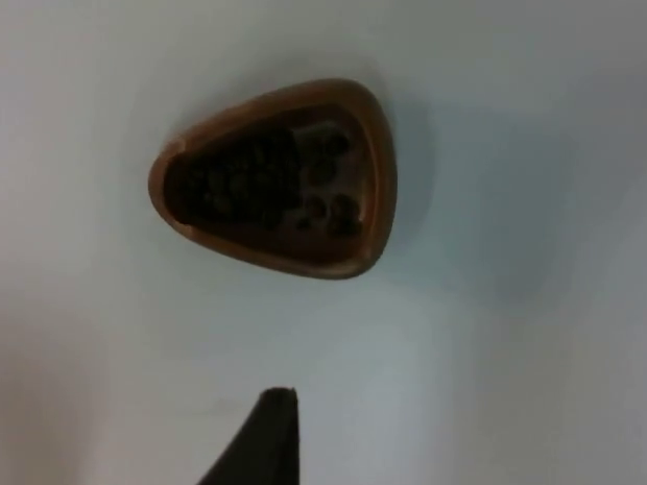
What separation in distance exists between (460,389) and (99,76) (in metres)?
0.197

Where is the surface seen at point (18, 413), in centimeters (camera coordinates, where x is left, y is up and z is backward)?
(13.7, -7.7, -28.6)

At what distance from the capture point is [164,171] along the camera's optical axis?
0.241 m

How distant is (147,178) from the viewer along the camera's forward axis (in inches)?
10.42

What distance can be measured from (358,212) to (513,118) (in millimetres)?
72

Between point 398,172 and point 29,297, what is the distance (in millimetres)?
166

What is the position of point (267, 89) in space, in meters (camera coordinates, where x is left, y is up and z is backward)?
(0.022, 0.061, -0.256)

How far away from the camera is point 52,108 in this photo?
26.3 cm

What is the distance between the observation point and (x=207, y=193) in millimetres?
247

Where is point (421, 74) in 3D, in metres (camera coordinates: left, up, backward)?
(-0.038, 0.066, -0.251)

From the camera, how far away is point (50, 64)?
10.24 inches

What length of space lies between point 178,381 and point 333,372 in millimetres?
68

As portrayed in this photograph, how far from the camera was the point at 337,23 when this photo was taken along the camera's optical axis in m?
0.250

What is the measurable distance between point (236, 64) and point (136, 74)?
0.041m

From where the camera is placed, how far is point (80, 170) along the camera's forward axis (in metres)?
0.266

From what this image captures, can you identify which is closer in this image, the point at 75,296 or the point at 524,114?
the point at 524,114

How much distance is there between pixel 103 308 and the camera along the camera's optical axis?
0.901 ft

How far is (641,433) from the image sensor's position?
26.7 cm

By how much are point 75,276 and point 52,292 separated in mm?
13
